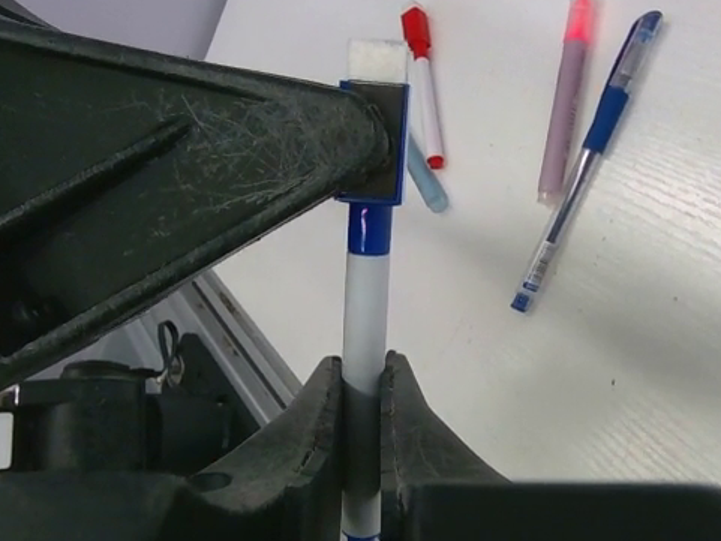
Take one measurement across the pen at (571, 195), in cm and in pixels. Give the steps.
Physical size ≈ 14.8 cm
Edges: (521, 310), (652, 11)
Size in the image = √((652 − 521)² + (310 − 11)²) = 326 px
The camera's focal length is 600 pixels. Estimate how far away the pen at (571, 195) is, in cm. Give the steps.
Depth = focal length × physical size / size in the image = 600 × 14.8 / 326 = 27.2 cm
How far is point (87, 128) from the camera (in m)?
0.109
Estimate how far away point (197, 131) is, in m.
0.109
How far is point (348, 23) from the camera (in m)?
0.425
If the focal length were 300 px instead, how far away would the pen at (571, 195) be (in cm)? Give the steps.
Depth = focal length × physical size / size in the image = 300 × 14.8 / 326 = 13.6 cm
